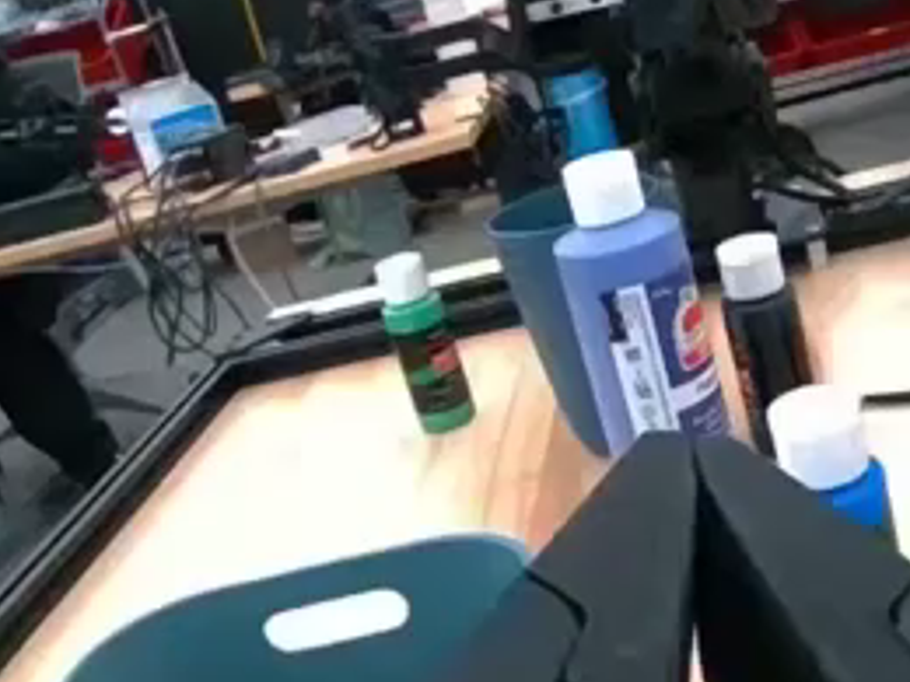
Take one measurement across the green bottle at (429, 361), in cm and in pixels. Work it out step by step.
Physical size ≈ 10.2 cm
Edge pixels: (394, 255), (452, 428)
Size in the image = √((452 − 394)² + (428 − 255)²) = 182 px
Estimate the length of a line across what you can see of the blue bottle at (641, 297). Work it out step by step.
Physical size ≈ 4.9 cm
Edge pixels: (570, 317), (695, 283)
Size in the image = √((695 − 570)² + (317 − 283)²) = 130 px
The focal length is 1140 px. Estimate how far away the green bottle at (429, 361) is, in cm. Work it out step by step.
Distance = focal length × physical size / size in the image = 1140 × 10.2 / 182 = 63.9 cm
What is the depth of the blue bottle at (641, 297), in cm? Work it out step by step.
Distance = focal length × physical size / size in the image = 1140 × 4.9 / 130 = 43.0 cm
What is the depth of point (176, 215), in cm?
208.9
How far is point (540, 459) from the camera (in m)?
0.574
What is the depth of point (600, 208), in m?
0.422
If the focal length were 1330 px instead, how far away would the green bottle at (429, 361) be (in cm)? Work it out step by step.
Distance = focal length × physical size / size in the image = 1330 × 10.2 / 182 = 74.5 cm
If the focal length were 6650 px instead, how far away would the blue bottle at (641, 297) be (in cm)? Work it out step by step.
Distance = focal length × physical size / size in the image = 6650 × 4.9 / 130 = 250.7 cm
